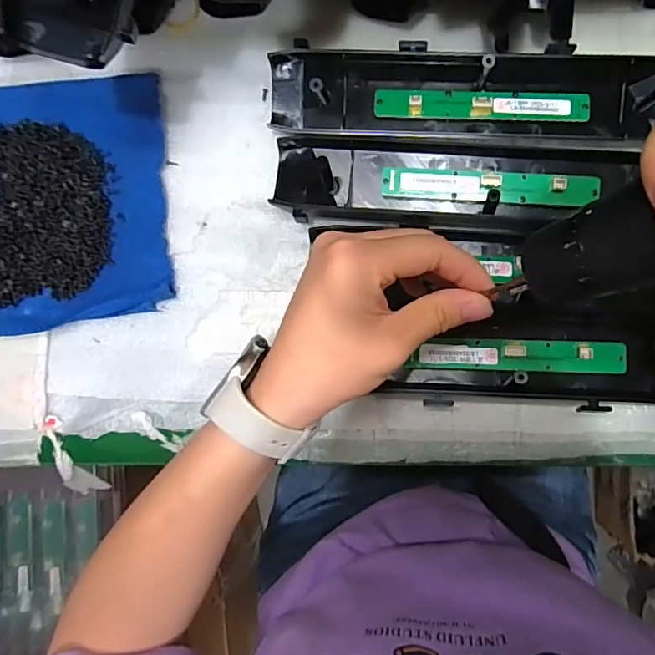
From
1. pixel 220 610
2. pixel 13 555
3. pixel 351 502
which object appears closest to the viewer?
pixel 351 502

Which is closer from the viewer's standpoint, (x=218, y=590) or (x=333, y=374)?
(x=333, y=374)

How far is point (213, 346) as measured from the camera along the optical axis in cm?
33.0

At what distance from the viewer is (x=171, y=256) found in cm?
34.4

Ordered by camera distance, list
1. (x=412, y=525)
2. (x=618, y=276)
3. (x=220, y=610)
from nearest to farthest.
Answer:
(x=618, y=276)
(x=412, y=525)
(x=220, y=610)

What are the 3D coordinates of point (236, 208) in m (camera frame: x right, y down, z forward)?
(-0.058, -0.081, 0.340)

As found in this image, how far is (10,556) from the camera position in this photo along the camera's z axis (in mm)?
591

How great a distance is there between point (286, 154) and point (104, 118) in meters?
0.13

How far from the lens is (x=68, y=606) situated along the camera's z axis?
1.016 ft

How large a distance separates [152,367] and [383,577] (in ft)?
0.67

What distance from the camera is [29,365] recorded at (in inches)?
13.88

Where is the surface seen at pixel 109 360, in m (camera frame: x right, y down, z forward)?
(-0.140, 0.022, 0.348)

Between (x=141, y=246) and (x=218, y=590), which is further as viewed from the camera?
(x=218, y=590)

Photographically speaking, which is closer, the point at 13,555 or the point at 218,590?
the point at 13,555

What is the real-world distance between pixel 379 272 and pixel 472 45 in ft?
0.71

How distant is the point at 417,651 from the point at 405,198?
10.33 inches

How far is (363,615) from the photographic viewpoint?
0.28 m

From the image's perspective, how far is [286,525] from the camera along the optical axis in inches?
20.32

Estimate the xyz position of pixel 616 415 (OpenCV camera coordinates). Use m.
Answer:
(0.187, 0.056, 0.285)

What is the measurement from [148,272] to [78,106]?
127 mm

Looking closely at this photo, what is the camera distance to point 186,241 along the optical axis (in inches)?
13.48

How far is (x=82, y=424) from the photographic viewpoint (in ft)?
1.14

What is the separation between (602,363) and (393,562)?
19.2 centimetres
